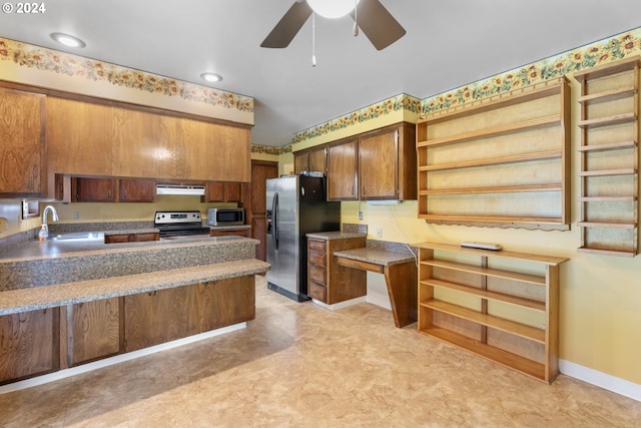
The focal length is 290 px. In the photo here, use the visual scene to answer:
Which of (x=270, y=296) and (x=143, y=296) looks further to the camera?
(x=270, y=296)

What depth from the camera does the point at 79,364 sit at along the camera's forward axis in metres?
2.27

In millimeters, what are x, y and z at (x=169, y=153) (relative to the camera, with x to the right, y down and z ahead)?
(-1475, -588, 2854)

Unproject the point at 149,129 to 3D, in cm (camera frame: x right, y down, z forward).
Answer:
(-161, -79, 275)

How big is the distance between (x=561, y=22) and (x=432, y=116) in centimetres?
120

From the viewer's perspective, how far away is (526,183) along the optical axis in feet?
8.32

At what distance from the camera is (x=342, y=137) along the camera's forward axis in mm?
4023

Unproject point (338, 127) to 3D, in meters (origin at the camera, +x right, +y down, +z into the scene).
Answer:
(0.25, -1.21, 4.11)

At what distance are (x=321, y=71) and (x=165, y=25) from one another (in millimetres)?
1256

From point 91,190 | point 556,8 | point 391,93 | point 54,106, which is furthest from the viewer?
point 91,190

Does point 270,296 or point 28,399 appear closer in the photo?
point 28,399

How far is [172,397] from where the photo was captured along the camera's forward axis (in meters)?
2.04

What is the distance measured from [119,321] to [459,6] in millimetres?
3357

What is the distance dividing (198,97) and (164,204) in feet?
8.99

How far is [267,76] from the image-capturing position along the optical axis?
2.75 metres

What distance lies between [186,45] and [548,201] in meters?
3.13

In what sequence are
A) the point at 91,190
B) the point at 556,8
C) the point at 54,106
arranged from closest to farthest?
the point at 556,8 → the point at 54,106 → the point at 91,190

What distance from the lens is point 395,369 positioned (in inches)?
94.5

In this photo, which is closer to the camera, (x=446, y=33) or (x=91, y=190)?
(x=446, y=33)

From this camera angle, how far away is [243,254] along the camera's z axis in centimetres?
305

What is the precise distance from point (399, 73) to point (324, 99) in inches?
38.2

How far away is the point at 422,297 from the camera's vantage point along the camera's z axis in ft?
10.2

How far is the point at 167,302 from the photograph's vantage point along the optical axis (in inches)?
104
